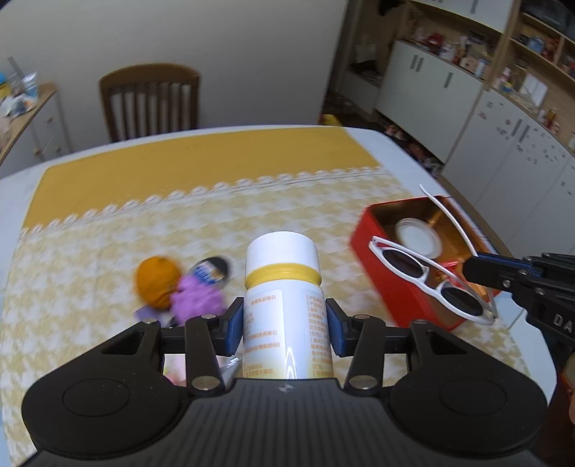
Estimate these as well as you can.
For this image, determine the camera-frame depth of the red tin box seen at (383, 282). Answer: 12.0 in
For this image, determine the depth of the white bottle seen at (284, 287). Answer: 4.8 in
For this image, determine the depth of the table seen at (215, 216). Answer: 14.1 in
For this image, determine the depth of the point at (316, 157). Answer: 19.3 in
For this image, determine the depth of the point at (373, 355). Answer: 2.8 in
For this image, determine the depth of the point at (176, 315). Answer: 8.9 in
